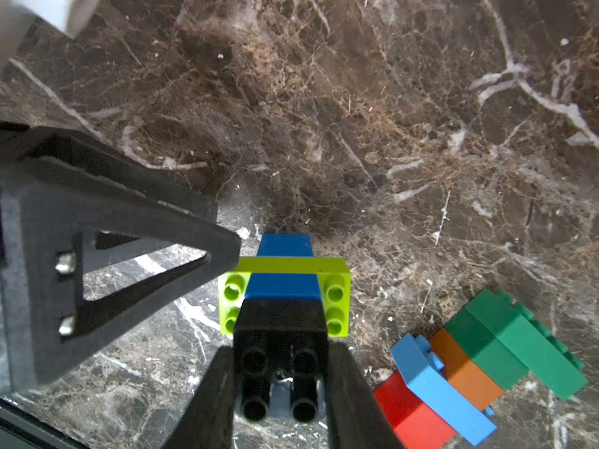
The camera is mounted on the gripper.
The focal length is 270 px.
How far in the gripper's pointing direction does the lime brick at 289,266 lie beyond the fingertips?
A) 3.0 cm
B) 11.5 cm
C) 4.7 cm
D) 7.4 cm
C
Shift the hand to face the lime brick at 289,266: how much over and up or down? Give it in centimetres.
0.3 cm right / 0.1 cm up.
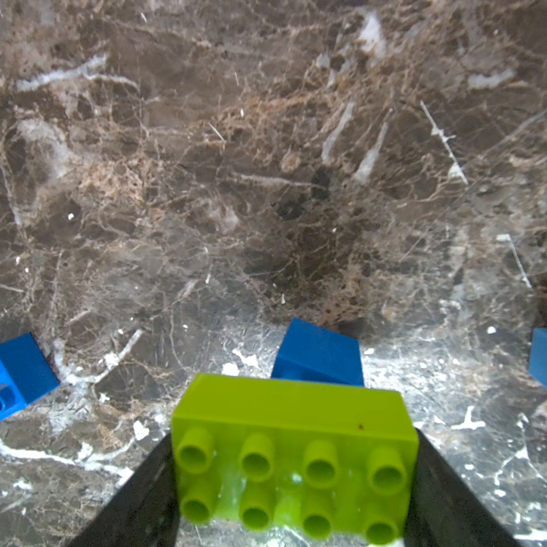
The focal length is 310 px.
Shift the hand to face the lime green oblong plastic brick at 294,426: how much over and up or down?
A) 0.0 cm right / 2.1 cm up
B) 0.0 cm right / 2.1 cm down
A
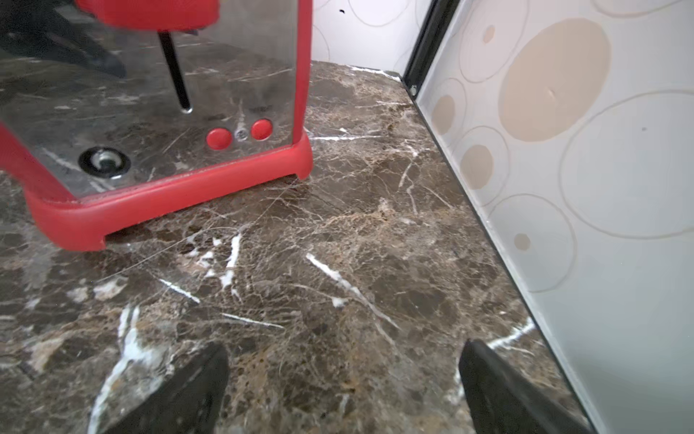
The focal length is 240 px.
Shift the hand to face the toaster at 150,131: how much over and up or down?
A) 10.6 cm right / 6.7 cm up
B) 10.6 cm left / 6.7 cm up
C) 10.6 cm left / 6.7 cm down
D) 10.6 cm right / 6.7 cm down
B
